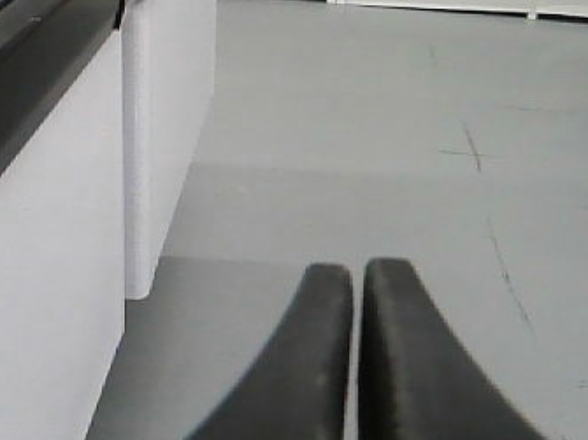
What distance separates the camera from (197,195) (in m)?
2.16

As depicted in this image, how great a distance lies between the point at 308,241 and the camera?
6.564 ft

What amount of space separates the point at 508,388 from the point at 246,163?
999 mm

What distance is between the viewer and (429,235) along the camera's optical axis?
2049 mm

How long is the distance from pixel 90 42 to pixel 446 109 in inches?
83.26

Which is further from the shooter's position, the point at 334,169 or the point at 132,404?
the point at 334,169

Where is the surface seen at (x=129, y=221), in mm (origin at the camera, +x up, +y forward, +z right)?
(-1, 1150, -212)

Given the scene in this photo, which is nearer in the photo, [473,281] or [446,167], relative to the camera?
[473,281]

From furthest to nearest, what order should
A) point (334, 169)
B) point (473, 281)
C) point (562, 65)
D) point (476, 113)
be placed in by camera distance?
point (562, 65), point (476, 113), point (334, 169), point (473, 281)

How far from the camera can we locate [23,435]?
757 mm

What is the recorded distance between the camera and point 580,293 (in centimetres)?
187.1

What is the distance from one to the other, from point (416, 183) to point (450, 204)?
136 mm

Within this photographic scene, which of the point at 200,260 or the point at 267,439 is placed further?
the point at 200,260

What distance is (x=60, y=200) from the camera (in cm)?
78.6

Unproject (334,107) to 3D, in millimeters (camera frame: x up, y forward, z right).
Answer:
(352, 2710, 125)

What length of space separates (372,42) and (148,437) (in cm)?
220.6

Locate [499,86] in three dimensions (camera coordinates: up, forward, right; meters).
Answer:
(0.468, 2.999, 0.727)

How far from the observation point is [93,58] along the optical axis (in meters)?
0.84

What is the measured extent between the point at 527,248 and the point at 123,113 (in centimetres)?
123.8

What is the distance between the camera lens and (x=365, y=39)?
11.067 feet

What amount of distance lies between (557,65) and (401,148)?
1.11 m

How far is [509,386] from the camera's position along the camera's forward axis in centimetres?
160.1

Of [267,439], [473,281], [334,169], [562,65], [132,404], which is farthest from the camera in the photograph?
[562,65]
